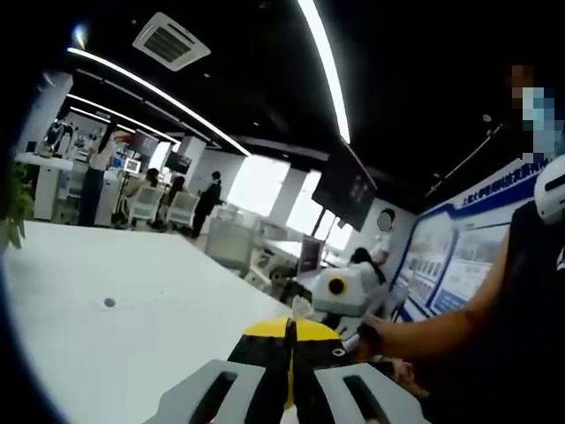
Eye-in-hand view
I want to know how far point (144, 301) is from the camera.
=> about 0.41 m
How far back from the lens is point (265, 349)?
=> about 0.07 m
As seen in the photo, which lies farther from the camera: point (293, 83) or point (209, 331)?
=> point (293, 83)
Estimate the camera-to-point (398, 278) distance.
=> about 3.41 m
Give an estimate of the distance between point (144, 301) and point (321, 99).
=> about 3.02 m
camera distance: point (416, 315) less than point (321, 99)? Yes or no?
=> yes
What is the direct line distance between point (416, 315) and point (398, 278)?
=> about 1.62 m
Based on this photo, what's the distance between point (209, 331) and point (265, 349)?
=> about 0.52 m
